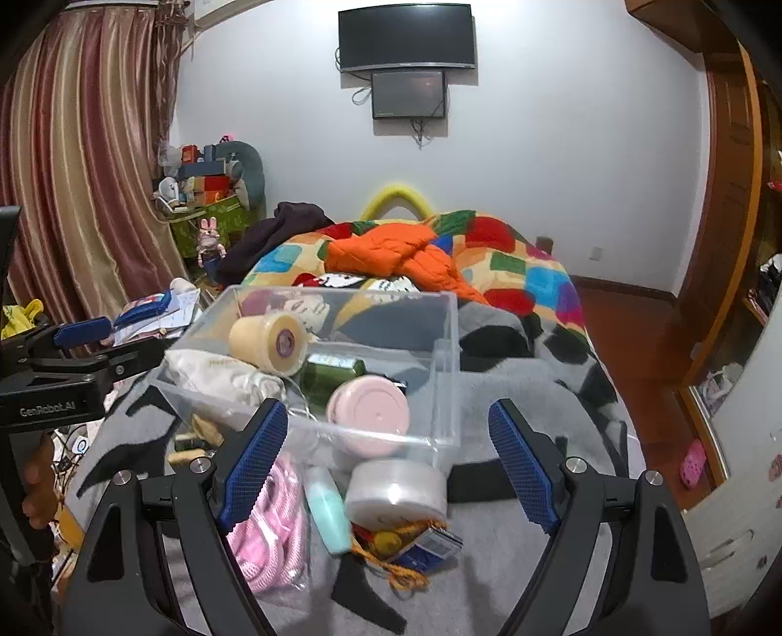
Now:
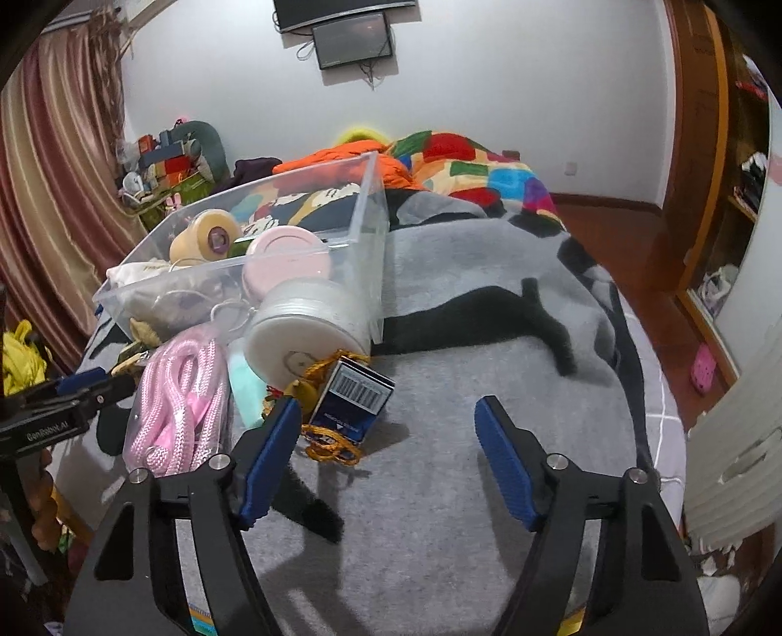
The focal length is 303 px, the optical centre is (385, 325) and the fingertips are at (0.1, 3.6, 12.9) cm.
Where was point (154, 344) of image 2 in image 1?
[218, 443]
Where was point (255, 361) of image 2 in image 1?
[351, 513]
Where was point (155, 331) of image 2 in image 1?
[221, 434]
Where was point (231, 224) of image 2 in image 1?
[298, 328]
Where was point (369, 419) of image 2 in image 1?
[438, 561]
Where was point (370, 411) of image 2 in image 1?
[441, 557]
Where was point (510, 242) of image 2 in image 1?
[553, 401]
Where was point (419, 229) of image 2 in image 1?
[479, 377]
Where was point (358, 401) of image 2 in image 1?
[435, 551]
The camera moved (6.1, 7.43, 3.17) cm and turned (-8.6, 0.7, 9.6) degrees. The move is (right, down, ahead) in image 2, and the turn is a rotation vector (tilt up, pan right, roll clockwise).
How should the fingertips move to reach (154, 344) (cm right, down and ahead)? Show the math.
Same point in image 1: (218, 443)
Lens distortion: too large to triangulate
Depth by eye ≈ 19.1 cm
Right of the camera ≈ -18.5 cm
Down from the camera ≈ 1.5 cm
Offset = (right, down, depth) − fingertips = (-18.5, 1.5, 19.1) − (0.1, 3.6, 12.9) = (-18.6, -2.1, 6.2) cm
Would closing now pinch that exact spot? no
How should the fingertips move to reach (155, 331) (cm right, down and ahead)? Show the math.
Same point in image 1: (221, 434)
Lens distortion: too large to triangulate
Depth by eye ≈ 19.5 cm
Right of the camera ≈ -18.8 cm
Down from the camera ≈ 0.6 cm
Offset = (right, down, depth) − fingertips = (-18.8, 0.6, 19.5) − (0.1, 3.6, 12.9) = (-18.9, -3.0, 6.6) cm
Would closing now pinch that exact spot? no
